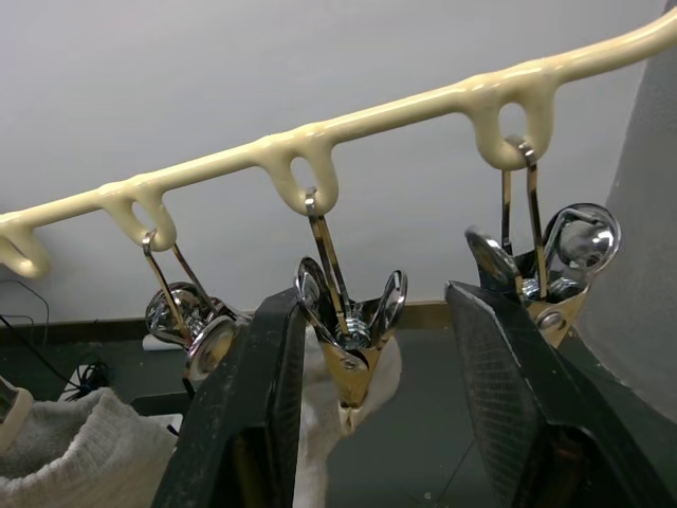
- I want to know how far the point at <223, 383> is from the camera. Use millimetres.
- 67 mm
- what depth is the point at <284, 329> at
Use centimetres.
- 7.8 cm
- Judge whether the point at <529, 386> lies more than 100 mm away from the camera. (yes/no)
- No
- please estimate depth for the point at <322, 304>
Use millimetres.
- 102 mm
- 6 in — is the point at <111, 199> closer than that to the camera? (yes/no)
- Yes
